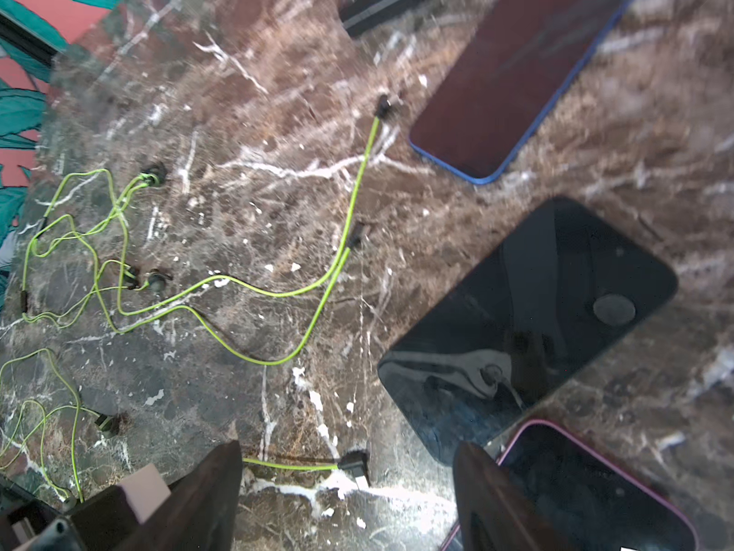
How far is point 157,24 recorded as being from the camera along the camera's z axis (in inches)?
16.75

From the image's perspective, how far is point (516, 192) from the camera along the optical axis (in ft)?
0.648

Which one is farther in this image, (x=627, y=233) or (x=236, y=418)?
(x=236, y=418)

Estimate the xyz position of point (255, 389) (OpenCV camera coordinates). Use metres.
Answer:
(-0.093, 0.088, 0.247)

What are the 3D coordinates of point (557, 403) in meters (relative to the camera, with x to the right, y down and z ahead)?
(0.099, 0.063, 0.169)

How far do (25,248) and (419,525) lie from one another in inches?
28.30

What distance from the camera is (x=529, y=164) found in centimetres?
19.7

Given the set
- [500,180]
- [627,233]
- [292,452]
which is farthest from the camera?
[292,452]

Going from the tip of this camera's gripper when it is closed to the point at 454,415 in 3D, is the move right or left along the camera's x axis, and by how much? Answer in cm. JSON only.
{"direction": "right", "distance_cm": 5.7}

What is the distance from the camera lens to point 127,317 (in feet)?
1.102

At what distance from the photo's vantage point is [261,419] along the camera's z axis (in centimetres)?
24.0

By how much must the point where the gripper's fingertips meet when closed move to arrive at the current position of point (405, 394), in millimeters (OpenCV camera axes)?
(30, 17, 101)

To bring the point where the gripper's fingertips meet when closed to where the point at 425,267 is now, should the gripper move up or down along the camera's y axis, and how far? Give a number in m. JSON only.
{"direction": "up", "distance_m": 0.057}

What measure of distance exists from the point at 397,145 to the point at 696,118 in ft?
0.520

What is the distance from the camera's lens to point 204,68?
35.8 centimetres

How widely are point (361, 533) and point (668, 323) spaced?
202 millimetres

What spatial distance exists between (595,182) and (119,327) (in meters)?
0.458

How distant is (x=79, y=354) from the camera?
364mm

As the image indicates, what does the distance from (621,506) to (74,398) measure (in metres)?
0.524

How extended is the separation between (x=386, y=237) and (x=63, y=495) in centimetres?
46.6

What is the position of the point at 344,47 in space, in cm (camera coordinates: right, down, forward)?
(-2.2, -18.7, 27.5)

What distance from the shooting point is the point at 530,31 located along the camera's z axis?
0.206 metres

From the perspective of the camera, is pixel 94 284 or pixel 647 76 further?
pixel 94 284

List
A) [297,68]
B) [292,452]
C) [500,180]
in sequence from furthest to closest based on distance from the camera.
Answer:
[297,68]
[292,452]
[500,180]

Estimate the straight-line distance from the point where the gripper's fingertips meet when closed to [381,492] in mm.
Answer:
128

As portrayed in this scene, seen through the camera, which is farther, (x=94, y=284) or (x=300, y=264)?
(x=94, y=284)

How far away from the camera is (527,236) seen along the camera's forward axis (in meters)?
0.183
